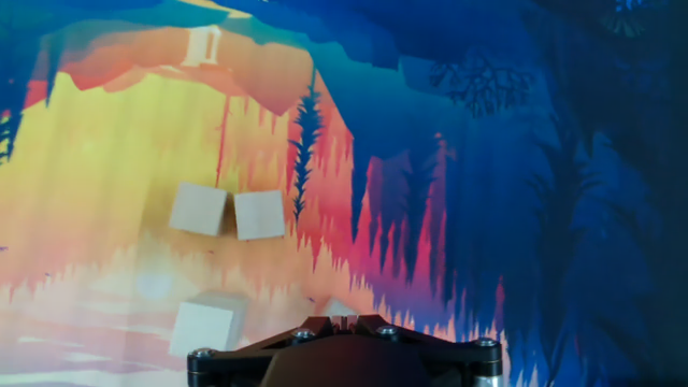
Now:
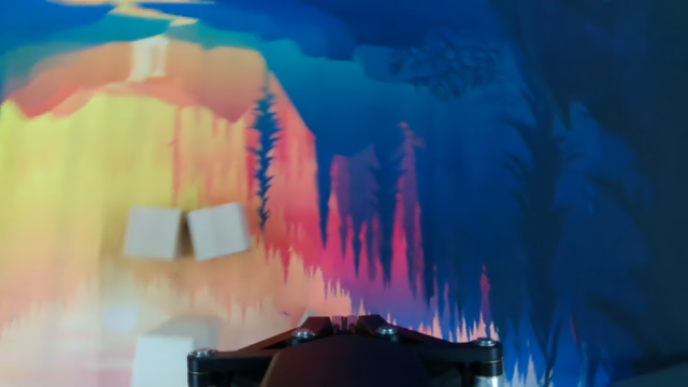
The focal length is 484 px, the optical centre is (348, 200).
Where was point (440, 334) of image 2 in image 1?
[452, 336]
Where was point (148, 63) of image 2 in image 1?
[203, 50]
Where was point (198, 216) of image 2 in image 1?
[242, 199]
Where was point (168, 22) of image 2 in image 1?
[225, 13]
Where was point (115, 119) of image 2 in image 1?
[167, 99]
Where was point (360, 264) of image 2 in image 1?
[386, 261]
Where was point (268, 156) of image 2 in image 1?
[309, 150]
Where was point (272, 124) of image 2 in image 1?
[315, 120]
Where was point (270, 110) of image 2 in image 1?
[315, 107]
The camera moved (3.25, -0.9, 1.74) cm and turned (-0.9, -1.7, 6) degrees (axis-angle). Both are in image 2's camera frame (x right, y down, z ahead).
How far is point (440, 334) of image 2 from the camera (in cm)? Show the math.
In image 1: (452, 336)
Lens distortion: small
Without the rotation = (452, 336) rotated by (0.9, 1.7, -6) degrees = (480, 316)
Parallax in x = 480 - 440 = 40 px
Pixels from centre = 480 - 348 = 132 px
Depth = (focal length × move right - pixels from centre × move ahead) / parallax = (484 × 3.25 - 132 × 1.74) / 40 = (1573 - 229.68) / 40 = 1343.32 / 40 = 33.6 cm
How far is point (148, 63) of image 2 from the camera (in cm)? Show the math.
In image 1: (203, 50)
Lens distortion: small
Without the rotation = (203, 50) rotated by (0.9, 1.7, -6) degrees = (203, 58)
Parallax in x = 203 - 148 = 55 px
Pixels from centre = 203 - 348 = -145 px
Depth = (focal length × move right - pixels from centre × move ahead) / parallax = (484 × 3.25 - (-145) × 1.74) / 55 = (1573 - (-252.3)) / 55 = 1825.3 / 55 = 33.2 cm
